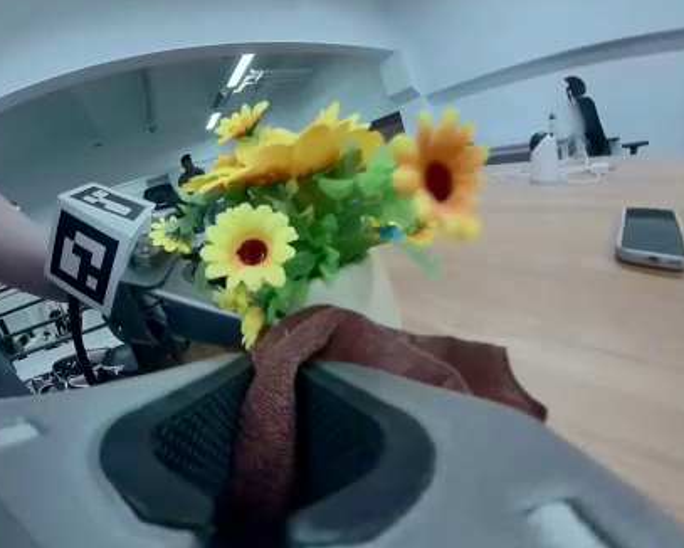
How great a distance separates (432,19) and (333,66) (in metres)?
1.976

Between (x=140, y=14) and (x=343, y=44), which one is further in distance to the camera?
(x=343, y=44)

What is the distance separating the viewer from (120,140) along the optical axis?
3.651 m

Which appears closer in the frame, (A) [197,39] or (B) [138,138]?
(A) [197,39]

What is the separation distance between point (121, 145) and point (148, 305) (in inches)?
252.56

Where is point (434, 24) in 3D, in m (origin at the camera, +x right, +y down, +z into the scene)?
(1.311, -2.828, 2.183)

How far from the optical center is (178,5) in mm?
1051

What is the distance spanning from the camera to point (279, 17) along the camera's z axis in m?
1.596

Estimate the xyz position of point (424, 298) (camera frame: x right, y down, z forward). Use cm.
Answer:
(8.5, 2.6, 27.1)

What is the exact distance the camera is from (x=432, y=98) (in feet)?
9.358

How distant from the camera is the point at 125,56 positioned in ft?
3.137

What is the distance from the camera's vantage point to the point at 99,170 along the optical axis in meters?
3.515

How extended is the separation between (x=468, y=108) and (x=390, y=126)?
120.2 cm

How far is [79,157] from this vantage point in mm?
3151

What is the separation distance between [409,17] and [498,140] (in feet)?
6.175

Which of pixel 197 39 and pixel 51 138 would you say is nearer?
pixel 197 39

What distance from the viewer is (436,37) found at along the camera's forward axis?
2.285m
